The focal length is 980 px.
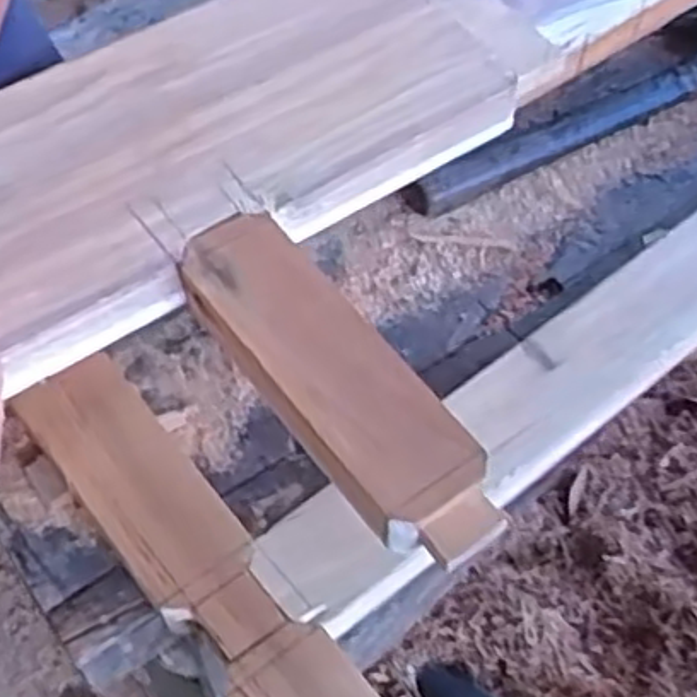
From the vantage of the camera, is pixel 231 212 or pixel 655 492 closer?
pixel 231 212

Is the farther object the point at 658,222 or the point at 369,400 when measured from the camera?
the point at 658,222

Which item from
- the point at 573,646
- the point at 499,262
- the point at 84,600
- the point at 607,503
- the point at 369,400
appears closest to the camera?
the point at 369,400

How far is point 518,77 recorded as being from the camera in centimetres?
52.8

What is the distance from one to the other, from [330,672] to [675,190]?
38.0 cm

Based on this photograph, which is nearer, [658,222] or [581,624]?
[658,222]

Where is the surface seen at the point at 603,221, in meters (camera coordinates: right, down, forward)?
(0.154, -0.077, 0.595)

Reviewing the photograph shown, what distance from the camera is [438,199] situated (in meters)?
0.591

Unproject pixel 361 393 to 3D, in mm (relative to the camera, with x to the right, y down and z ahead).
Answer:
(5, 19, 403)

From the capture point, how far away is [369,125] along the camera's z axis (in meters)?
0.504

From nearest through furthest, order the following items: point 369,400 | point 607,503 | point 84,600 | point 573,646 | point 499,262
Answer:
point 369,400 → point 84,600 → point 499,262 → point 573,646 → point 607,503

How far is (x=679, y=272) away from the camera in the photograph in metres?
0.515

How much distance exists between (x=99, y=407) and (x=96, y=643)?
0.112 m

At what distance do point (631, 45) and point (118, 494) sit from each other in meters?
0.475

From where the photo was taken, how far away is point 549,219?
597mm

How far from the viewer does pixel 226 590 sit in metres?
0.419

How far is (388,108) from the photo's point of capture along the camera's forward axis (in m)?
0.510

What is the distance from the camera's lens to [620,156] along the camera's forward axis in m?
0.625

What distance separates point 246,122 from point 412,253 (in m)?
0.131

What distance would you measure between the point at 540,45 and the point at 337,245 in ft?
0.521

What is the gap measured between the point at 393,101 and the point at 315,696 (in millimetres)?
298

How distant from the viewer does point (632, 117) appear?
63.2cm

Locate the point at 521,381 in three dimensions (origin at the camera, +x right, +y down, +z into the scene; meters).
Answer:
(0.086, 0.017, 0.482)
